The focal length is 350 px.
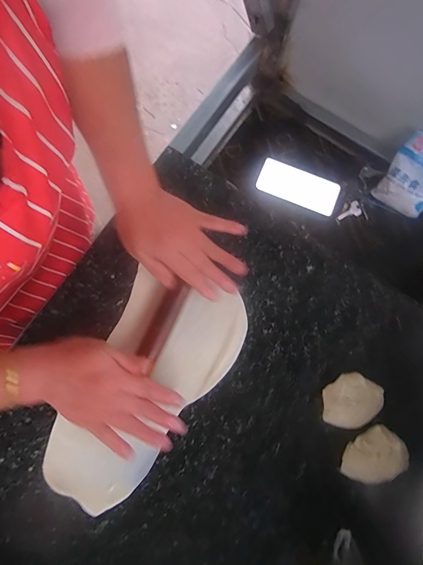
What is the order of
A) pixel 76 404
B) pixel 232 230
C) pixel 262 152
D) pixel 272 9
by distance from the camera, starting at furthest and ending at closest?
pixel 262 152
pixel 272 9
pixel 232 230
pixel 76 404

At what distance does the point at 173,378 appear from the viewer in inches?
16.07

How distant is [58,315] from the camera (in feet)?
1.458

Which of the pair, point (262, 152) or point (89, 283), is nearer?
point (89, 283)

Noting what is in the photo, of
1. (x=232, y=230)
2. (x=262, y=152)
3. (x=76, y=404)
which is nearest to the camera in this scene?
(x=76, y=404)

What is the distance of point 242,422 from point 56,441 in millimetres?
225

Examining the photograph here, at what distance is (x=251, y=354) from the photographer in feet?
1.442

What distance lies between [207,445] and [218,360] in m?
0.102

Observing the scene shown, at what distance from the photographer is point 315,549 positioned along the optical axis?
0.397m

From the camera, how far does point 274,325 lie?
0.446 meters

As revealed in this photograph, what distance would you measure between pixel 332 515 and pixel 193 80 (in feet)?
5.105

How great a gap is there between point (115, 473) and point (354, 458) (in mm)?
278

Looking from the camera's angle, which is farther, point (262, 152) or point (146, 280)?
point (262, 152)

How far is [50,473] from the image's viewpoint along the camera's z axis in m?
0.405

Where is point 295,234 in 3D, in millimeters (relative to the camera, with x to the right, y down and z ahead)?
(114, -66, 473)

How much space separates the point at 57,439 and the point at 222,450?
0.200 metres

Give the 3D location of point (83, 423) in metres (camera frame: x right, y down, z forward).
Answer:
(-0.141, 0.156, 0.382)

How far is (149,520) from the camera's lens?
1.318 feet

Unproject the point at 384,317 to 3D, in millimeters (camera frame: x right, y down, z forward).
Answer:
(225, 46, 448)

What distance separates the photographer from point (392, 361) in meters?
0.432

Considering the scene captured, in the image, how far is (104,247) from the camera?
461 mm

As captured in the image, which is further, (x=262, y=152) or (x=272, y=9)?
(x=262, y=152)

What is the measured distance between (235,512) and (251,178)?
54.6 centimetres
